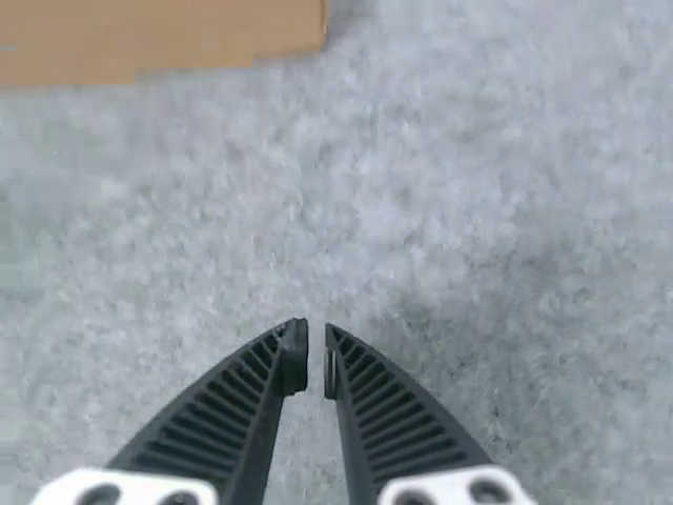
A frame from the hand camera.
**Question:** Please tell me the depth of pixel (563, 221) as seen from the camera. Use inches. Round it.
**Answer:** approximately 9 in

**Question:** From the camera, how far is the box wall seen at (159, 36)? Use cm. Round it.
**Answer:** approximately 24 cm

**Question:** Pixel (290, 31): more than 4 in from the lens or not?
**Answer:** yes

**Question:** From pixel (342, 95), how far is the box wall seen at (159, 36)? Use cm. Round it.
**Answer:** approximately 10 cm

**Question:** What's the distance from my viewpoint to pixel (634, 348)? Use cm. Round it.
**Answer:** approximately 21 cm

